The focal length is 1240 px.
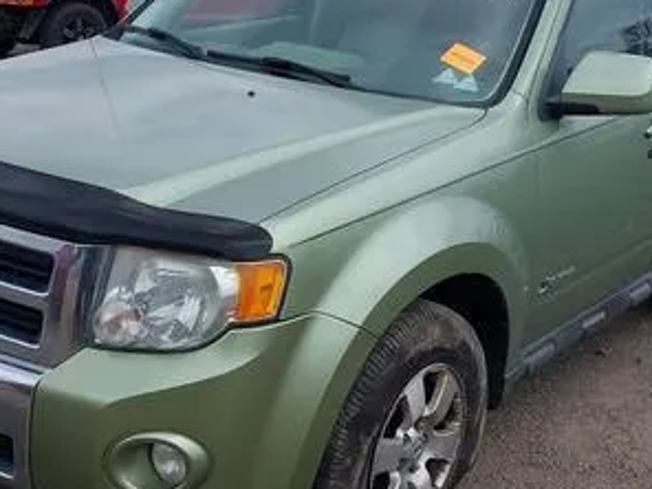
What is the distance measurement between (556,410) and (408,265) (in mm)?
1717

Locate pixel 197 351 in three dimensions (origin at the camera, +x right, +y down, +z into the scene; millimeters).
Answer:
(-293, 242, 2820)

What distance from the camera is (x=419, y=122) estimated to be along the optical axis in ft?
11.4

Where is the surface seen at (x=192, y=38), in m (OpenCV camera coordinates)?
(-0.46, -0.72, 4.28)

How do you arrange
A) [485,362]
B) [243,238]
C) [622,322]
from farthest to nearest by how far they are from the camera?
[622,322] > [485,362] > [243,238]

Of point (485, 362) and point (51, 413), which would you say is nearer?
point (51, 413)

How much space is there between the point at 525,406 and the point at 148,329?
2185 millimetres

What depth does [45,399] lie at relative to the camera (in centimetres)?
282

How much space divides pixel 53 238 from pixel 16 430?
1.50 feet

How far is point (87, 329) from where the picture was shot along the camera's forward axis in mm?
2825

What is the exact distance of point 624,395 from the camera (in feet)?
15.8

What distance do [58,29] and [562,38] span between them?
30.9ft

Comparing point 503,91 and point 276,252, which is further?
point 503,91

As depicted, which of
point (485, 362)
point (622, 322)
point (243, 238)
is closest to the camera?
point (243, 238)

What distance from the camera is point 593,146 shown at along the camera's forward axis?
4008 millimetres

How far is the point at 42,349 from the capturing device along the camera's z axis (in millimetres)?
2862

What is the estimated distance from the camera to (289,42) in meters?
4.07

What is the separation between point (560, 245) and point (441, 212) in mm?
777

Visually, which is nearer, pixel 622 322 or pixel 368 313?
pixel 368 313

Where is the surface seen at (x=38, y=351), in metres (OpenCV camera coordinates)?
(-0.66, 0.25, 2.87)

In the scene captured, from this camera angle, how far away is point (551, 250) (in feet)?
12.7

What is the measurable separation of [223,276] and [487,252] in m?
0.96

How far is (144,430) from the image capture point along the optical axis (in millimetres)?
2807
